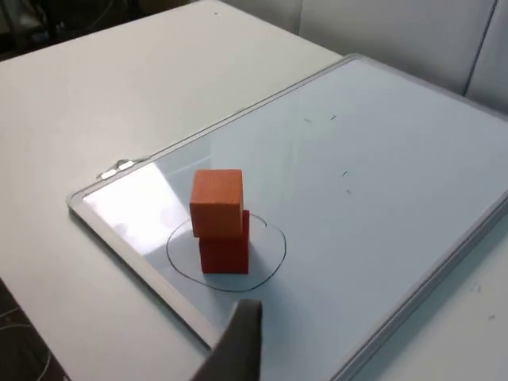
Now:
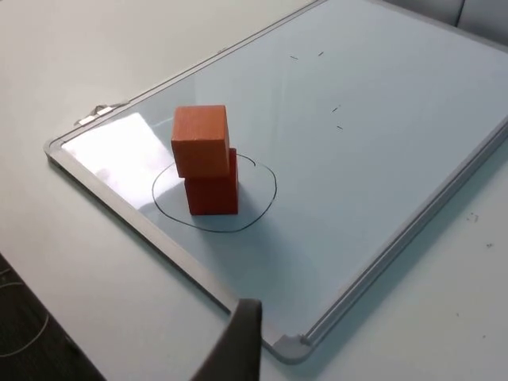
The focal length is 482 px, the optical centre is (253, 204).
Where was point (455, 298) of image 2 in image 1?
[459, 370]
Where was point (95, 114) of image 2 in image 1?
[117, 168]
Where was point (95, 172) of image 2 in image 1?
[113, 226]
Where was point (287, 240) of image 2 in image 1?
[295, 303]
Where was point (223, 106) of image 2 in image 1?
[240, 171]
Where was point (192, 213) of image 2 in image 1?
[204, 272]
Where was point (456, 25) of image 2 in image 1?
[464, 93]
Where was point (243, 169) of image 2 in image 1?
[254, 229]
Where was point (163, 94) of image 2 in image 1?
[181, 151]
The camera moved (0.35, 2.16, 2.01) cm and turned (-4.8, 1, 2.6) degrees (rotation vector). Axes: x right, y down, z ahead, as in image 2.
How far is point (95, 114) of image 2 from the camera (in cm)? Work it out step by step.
Same point in image 1: (117, 168)
Lens distortion: small
Without the rotation = (117, 168) rotated by (4.8, -1, -2.6) degrees = (104, 133)
Shift in y = 133 - 114 = 19 px
Pixels from centre = 133 - 204 = -71 px
Depth = (focal length × move down - pixels from centre × move ahead) / shift = (482 × 2.16 - (-71) × 2.01) / 19 = (1041.12 - (-142.71)) / 19 = 1183.83 / 19 = 62.3 cm
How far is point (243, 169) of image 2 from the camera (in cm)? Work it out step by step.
Same point in image 1: (254, 229)
Lens distortion: small
Without the rotation = (254, 229) rotated by (4.8, -1, -2.6) degrees = (246, 189)
Shift in y = 189 - 169 = 20 px
Pixels from centre = 189 - 204 = -15 px
Depth = (focal length × move down - pixels from centre × move ahead) / shift = (482 × 2.16 - (-15) × 2.01) / 20 = (1041.12 - (-30.15)) / 20 = 1071.27 / 20 = 53.6 cm
